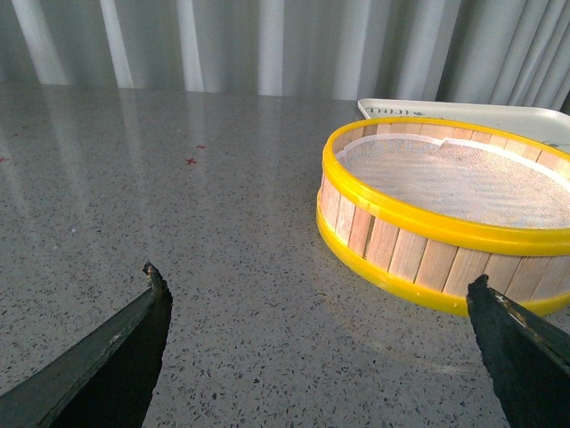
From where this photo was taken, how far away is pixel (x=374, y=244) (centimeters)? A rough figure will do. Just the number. 24
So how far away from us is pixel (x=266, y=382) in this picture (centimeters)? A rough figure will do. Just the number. 18
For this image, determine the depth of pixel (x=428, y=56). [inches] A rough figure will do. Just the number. 26
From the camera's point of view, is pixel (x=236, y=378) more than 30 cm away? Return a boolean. False
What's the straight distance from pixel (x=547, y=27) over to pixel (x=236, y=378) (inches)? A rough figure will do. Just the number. 31
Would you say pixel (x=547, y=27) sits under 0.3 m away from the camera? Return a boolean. False
